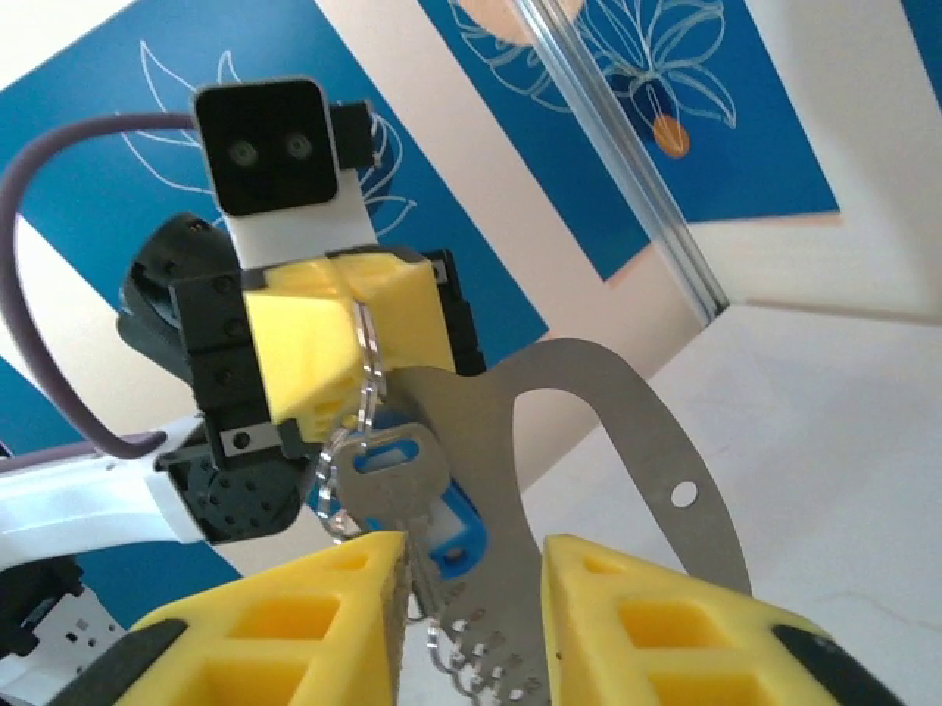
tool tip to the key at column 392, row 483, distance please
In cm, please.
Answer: 3.6 centimetres
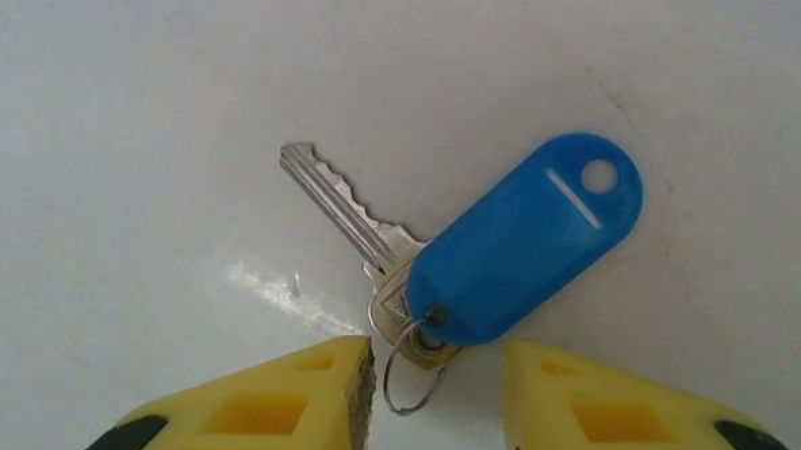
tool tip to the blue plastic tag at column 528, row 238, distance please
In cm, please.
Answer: 2.7 centimetres
